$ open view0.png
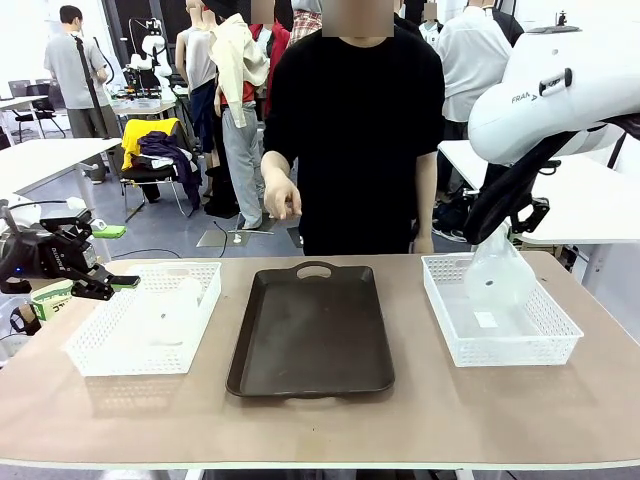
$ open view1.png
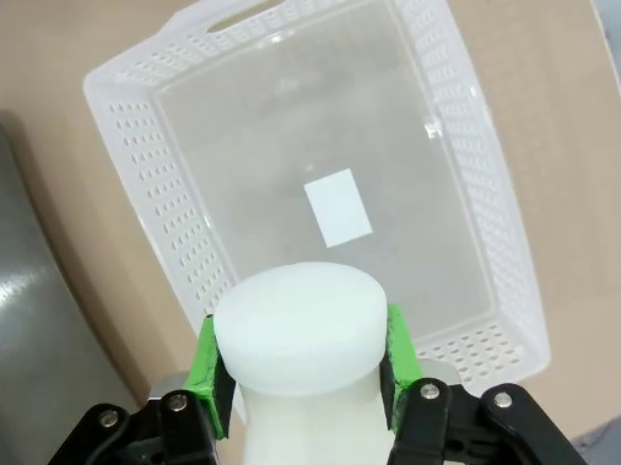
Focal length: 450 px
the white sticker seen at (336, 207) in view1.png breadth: 36 mm
